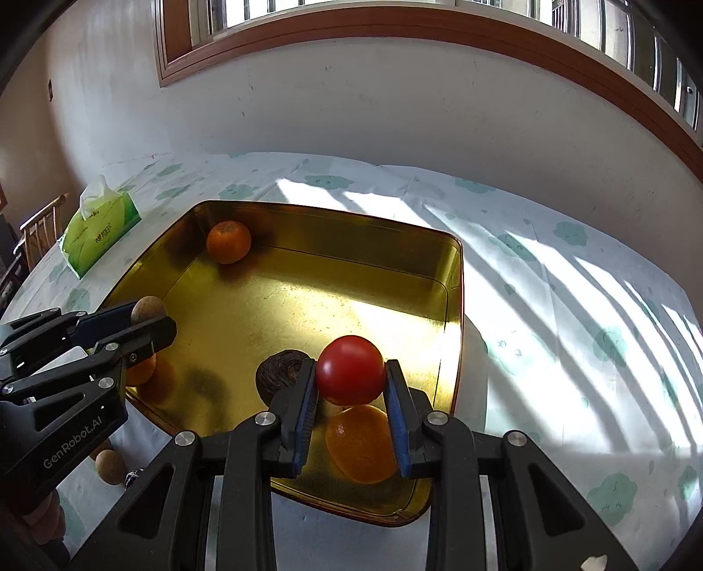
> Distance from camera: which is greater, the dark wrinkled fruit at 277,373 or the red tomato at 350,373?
The dark wrinkled fruit is more distant.
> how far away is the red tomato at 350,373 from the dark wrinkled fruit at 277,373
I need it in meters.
Somewhere around 0.055 meters.
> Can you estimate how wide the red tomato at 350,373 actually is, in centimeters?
Close to 2.8 centimeters.
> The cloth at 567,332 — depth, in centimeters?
I'd estimate 17.8 centimeters.
